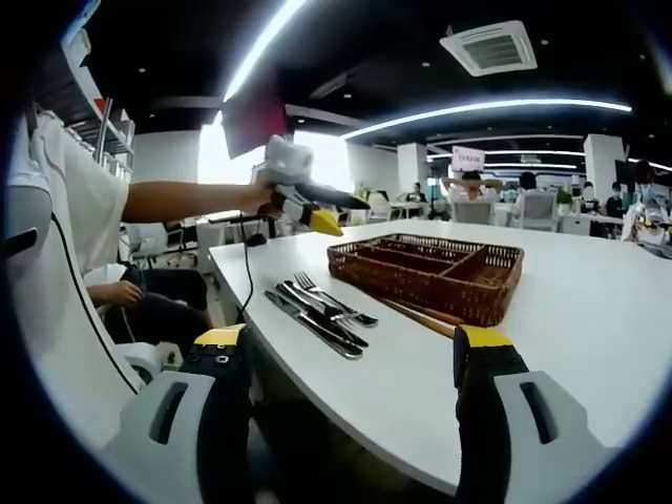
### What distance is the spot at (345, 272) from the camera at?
I'd say 40.9 centimeters.

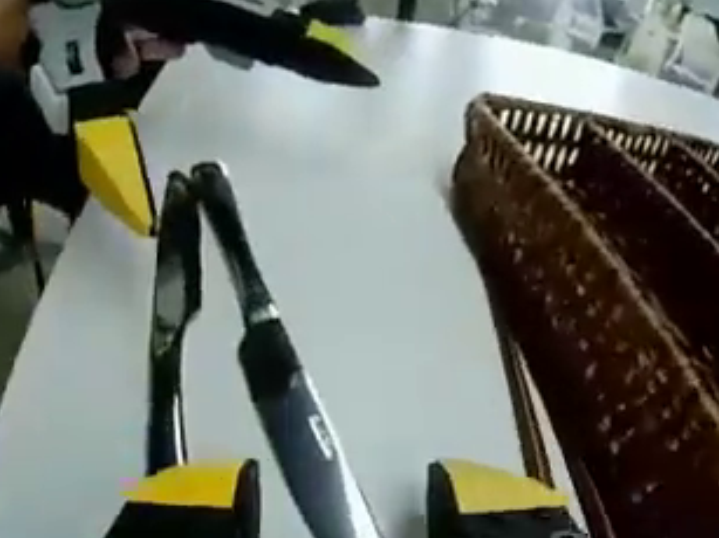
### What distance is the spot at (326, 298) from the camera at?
I'd say 18.9 centimeters.

